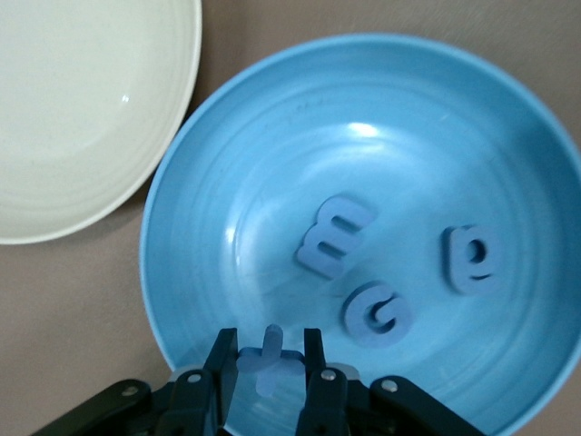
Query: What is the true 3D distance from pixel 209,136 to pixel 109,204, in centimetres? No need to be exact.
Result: About 5 centimetres, straight-line.
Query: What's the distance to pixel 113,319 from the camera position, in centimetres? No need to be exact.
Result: Roughly 20 centimetres from the viewpoint.
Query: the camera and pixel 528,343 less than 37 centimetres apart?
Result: Yes
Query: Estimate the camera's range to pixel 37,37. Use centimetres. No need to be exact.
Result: Depth: 18 centimetres.
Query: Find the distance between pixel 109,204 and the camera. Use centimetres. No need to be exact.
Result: Close to 16 centimetres.
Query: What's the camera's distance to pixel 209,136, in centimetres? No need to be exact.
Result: Roughly 16 centimetres from the viewpoint.
